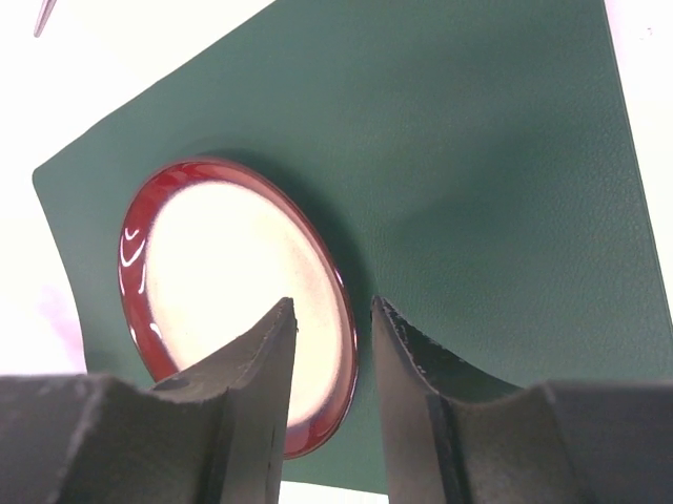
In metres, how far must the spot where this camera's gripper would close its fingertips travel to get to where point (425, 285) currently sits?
0.079

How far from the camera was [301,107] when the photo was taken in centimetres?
22.5

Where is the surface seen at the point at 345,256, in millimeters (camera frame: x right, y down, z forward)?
(4, -1, 233)

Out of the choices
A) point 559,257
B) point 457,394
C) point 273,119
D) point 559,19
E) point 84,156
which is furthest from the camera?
point 84,156

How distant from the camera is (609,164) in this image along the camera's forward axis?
0.161m

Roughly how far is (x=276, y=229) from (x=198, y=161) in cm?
6.1

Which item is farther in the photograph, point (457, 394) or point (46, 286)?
point (46, 286)

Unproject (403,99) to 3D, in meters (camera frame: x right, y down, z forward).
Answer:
(0.031, -0.076, 0.195)

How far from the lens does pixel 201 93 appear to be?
0.846 feet

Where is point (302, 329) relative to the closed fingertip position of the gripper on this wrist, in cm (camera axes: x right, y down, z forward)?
(-2.0, 2.6, 10.0)

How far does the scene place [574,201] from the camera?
6.69 inches

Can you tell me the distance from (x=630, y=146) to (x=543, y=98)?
3.8 cm

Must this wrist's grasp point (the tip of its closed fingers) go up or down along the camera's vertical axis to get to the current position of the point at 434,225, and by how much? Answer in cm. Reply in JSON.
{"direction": "up", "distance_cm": 3.4}

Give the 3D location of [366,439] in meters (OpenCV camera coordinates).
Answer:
(0.018, 0.115, 0.257)

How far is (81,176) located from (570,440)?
40.1 cm

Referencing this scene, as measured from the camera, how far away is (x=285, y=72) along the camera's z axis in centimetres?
22.4

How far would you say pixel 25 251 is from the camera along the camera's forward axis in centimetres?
43.1

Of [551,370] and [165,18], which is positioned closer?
[551,370]

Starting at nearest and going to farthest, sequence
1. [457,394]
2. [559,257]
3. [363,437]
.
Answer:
1. [457,394]
2. [559,257]
3. [363,437]

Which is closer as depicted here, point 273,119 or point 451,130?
point 451,130

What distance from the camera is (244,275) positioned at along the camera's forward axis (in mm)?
262

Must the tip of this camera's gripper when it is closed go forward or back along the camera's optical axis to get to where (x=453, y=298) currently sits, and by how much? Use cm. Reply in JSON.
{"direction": "forward", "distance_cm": 5.7}

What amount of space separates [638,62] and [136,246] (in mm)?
311

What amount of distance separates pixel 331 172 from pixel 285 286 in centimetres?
7.3

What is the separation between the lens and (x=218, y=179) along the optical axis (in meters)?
0.246

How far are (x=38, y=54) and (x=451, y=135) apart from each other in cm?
35.2

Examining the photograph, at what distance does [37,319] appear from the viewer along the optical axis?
456 mm
